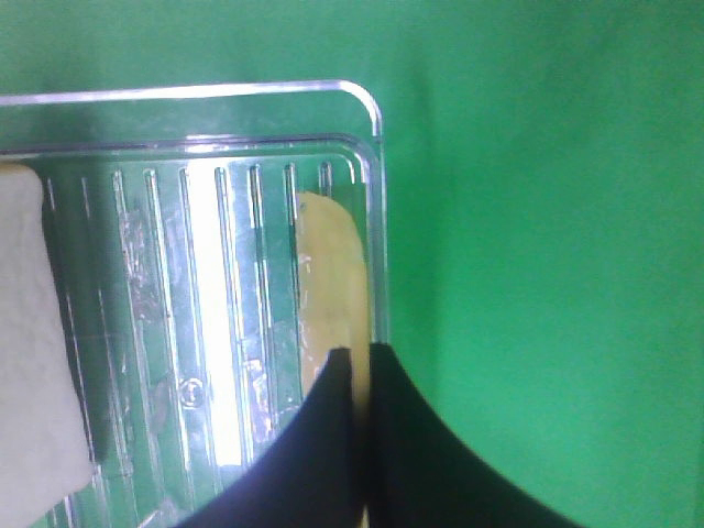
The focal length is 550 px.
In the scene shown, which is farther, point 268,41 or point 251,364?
point 251,364

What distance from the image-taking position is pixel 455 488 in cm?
6.8

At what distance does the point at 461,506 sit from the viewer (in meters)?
0.06

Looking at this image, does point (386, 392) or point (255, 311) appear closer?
point (386, 392)

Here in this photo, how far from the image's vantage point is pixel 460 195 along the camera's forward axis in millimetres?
175

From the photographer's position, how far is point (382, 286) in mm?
182

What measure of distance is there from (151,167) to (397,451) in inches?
5.18

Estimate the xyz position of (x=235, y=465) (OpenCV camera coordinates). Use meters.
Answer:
(-0.042, 0.079, 0.198)

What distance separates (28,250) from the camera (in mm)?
159

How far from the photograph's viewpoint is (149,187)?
0.581 ft

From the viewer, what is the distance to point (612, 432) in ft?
0.63

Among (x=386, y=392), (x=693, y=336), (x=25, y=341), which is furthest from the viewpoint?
(x=693, y=336)

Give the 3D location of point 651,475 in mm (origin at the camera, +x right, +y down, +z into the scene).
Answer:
(104, 81, 194)

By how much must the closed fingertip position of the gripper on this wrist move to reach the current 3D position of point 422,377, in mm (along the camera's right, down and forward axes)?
(24, 14, 69)

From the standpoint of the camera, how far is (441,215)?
176 mm

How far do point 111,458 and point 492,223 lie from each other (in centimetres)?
15.6

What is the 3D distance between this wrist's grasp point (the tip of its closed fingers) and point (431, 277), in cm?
6.9

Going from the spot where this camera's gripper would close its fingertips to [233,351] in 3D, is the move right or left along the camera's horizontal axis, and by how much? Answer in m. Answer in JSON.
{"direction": "left", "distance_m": 0.041}

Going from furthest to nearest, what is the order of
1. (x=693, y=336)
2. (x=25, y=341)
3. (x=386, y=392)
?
(x=693, y=336) > (x=25, y=341) > (x=386, y=392)

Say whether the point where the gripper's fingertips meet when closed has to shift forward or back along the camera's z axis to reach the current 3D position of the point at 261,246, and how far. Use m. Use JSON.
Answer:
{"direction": "forward", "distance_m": 0.059}

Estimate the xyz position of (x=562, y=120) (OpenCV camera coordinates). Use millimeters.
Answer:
(64, -38, 168)

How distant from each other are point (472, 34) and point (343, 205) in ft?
0.21

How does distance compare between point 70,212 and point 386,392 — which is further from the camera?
point 70,212

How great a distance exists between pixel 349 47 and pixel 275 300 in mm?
84

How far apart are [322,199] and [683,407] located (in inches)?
5.52

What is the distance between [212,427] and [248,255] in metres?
0.06

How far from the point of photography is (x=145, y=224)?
0.589 feet
